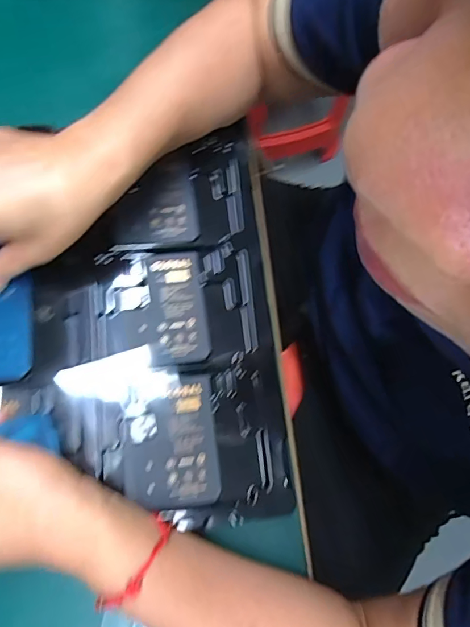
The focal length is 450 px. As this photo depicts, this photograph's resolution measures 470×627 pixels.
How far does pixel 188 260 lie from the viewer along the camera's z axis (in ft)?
1.191

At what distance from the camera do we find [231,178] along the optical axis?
38.5 cm

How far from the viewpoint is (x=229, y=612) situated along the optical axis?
25.6 centimetres

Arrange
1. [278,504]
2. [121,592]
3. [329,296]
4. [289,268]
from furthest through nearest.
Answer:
1. [289,268]
2. [329,296]
3. [278,504]
4. [121,592]

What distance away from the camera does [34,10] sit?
1.493ft

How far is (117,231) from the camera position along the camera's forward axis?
355 mm

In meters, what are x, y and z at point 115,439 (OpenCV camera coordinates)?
(-0.087, 0.091, 0.321)

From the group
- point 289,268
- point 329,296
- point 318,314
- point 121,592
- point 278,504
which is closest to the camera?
point 121,592

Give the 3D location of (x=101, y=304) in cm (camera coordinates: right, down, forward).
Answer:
(-10.3, -0.7, 34.4)

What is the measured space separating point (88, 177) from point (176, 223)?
3.81 inches

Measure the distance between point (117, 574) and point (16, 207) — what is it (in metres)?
0.223

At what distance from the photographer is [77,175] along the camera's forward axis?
0.931 ft

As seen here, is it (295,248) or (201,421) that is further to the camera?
(295,248)

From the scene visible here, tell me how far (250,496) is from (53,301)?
0.207 metres

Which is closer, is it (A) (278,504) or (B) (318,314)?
(A) (278,504)

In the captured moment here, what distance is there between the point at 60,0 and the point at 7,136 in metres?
0.278

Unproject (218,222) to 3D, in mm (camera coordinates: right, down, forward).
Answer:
(-14, -77, 379)

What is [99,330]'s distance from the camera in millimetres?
339

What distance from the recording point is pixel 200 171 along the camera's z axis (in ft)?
1.274

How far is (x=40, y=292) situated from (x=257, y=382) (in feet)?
0.582

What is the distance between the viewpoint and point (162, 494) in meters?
0.312

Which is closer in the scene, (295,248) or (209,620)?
(209,620)

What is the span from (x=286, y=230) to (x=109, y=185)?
1.042ft
